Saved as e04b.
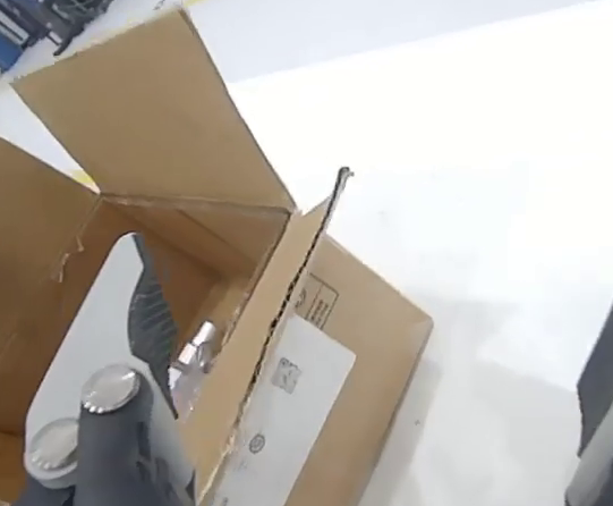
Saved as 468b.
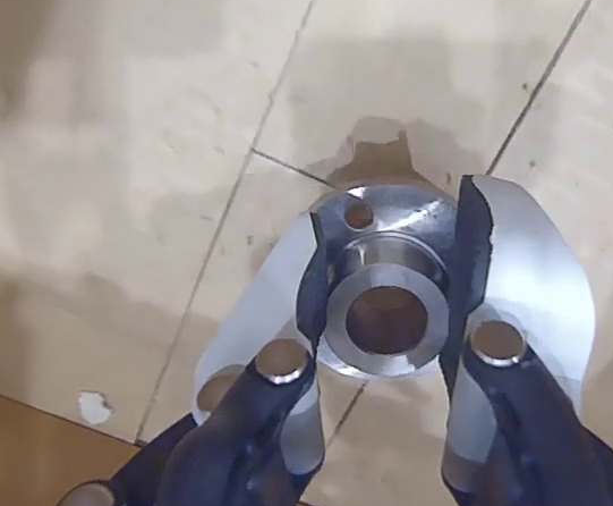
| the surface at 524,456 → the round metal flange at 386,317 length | 5.0 cm |
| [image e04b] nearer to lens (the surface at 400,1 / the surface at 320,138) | the surface at 320,138 |
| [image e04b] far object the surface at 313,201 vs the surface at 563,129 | the surface at 313,201 |
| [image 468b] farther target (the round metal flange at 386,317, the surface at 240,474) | the round metal flange at 386,317 |
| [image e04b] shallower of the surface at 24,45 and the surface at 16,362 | the surface at 16,362 |
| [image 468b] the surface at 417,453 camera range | 18.2 cm |
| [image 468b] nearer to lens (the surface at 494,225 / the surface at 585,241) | the surface at 494,225 |
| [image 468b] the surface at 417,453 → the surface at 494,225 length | 10.7 cm |
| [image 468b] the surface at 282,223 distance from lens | 15.5 cm |
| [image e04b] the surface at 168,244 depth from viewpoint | 56.4 cm |
